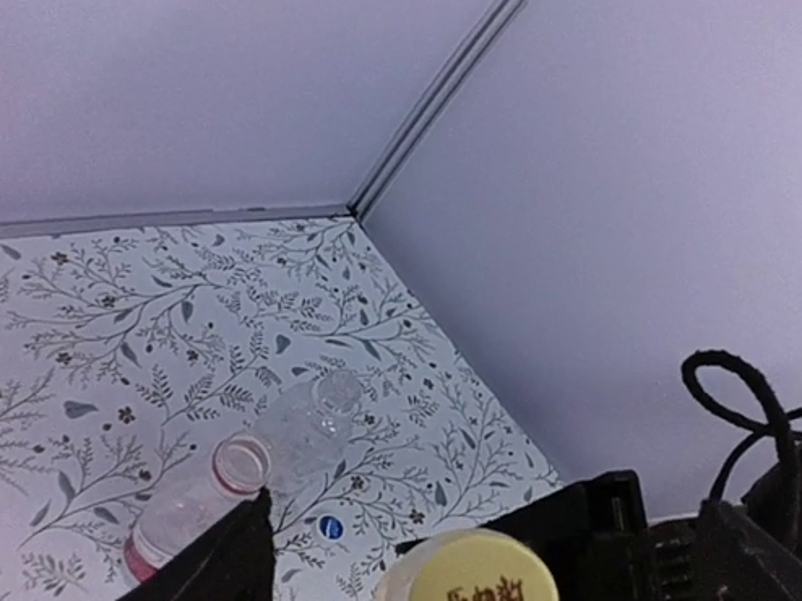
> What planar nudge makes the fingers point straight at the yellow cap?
0.0 cm right, 1.7 cm down
